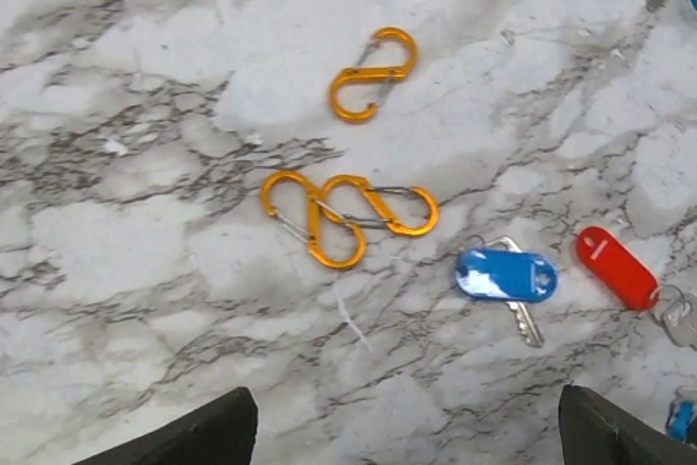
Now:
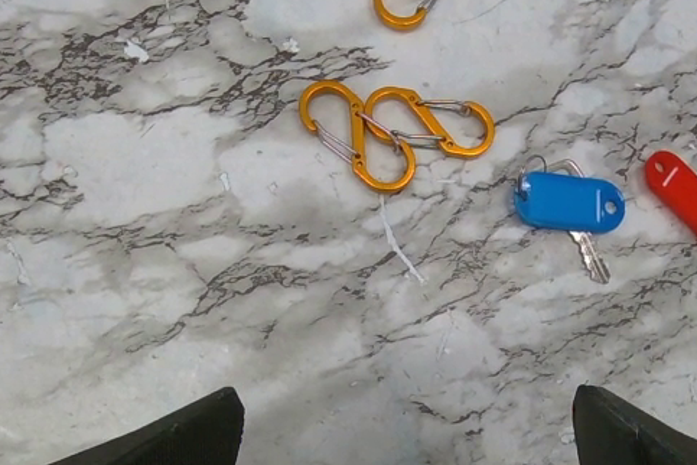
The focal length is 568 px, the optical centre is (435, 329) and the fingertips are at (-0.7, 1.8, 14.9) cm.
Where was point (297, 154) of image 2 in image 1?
[259, 235]
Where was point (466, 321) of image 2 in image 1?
[412, 384]
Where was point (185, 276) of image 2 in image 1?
[156, 347]
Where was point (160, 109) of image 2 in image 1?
[136, 197]
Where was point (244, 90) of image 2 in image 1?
[212, 179]
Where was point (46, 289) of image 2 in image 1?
[30, 361]
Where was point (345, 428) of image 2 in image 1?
out of view
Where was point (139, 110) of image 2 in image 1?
[117, 199]
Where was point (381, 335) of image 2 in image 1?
[334, 398]
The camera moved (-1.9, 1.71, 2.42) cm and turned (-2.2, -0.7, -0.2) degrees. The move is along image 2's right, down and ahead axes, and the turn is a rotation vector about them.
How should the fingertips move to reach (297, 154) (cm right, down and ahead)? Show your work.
Same point in image 1: (259, 235)
Lens distortion: small
Corrected for the turn = (259, 235) rotated by (2.2, 0.7, 0.2) degrees = (266, 212)
Disparity in y = 212 − 154 = 58 px
Pixels from centre = 212 − 329 = -117 px
Depth = (focal length × move down − pixels from centre × move ahead) ÷ disparity = (568 × 1.71 − (-117) × 2.42) ÷ 58 = (971.28 − (-283.14)) ÷ 58 = 1254.42 ÷ 58 = 21.6 cm
Right of the camera = (x − centre x) × depth ÷ focal length = (297 − 435) × 21.6 ÷ 568 = -5.2 cm
Down from the camera = (y − centre y) × depth ÷ focal length = (154 − 329) × 21.6 ÷ 568 = -6.7 cm
From the fingertips = (right, down, depth) − fingertips = (-5.2, -6.7, 21.6) − (-0.7, 1.8, 14.9) = (-4.5, -8.5, 6.7) cm
Between the fingers? no
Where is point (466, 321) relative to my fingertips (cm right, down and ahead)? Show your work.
Same point in image 1: (412, 384)
Lens distortion: small
Corrected for the turn = (412, 384) rotated by (2.2, 0.7, 0.2) degrees = (419, 362)
Disparity in x = 419 − 466 = -47 px
Pixels from centre = 419 − 435 = -16 px
Depth = (focal length × move right − pixels from centre × move ahead) ÷ disparity = (568 × (-1.9) − (-16) × 2.42) ÷ (-47) = (-1079.2 − (-38.72)) ÷ (-47) = -1040.48 ÷ (-47) = 22.1 cm
Right of the camera = (x − centre x) × depth ÷ focal length = (466 − 435) × 22.1 ÷ 568 = 1.2 cm
Down from the camera = (y − centre y) × depth ÷ focal length = (321 − 329) × 22.1 ÷ 568 = -0.3 cm
From the fingertips = (right, down, depth) − fingertips = (1.2, -0.3, 22.1) − (-0.7, 1.8, 14.9) = (1.9, -2.1, 7.2) cm
Between the fingers? no
